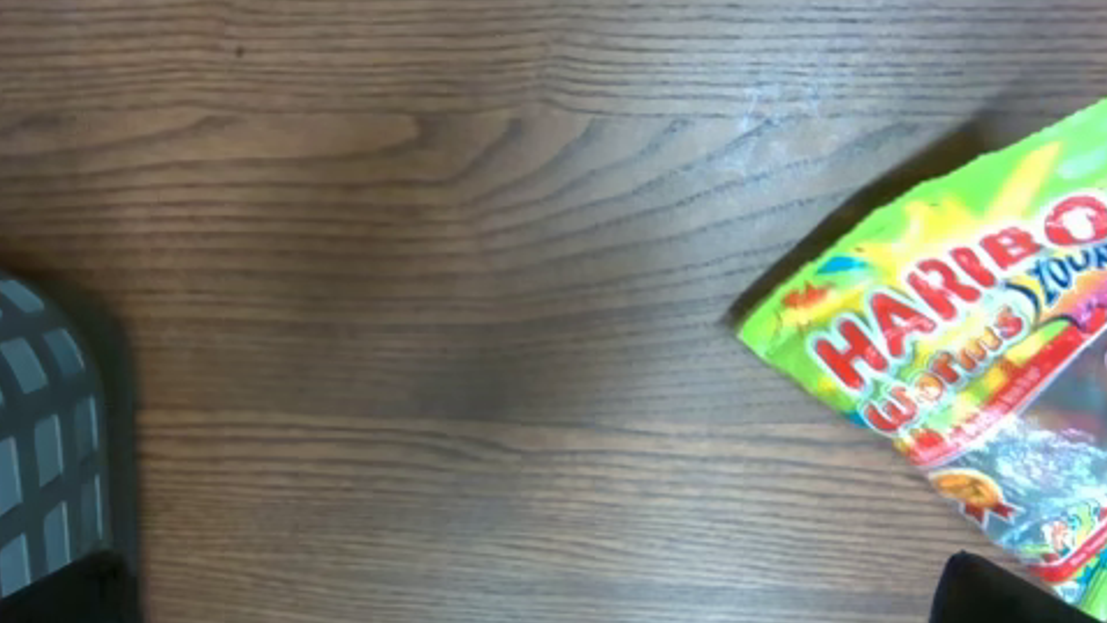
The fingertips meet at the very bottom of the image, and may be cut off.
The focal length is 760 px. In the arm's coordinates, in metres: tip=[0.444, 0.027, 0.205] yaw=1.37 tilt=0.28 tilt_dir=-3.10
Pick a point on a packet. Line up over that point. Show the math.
Packet: at (1001, 327)
Spot straight below the gripper: (557, 318)
Offset right in the image ≈ 0.156 m
Offset up in the image ≈ 0.004 m
Image right, in the arm's axes = (cos(yaw), sin(yaw)) = (cos(1.37), sin(1.37)) = (0.199, 0.980)
Image up, in the arm's axes = (-sin(yaw), cos(yaw)) = (-0.980, 0.199)
Move = offset right * image right + offset up * image up = 0.156 * (0.199, 0.980) + 0.004 * (-0.980, 0.199) = (0.027, 0.154) m
Goal = tip + move = (0.444, 0.027) + (0.027, 0.154) = (0.471, 0.181) m
Length of the move = sqrt(0.027^2 + 0.154^2) = 0.156 m
Lined up already (within 0.02 m)? 0.156 >= 0.02, so no
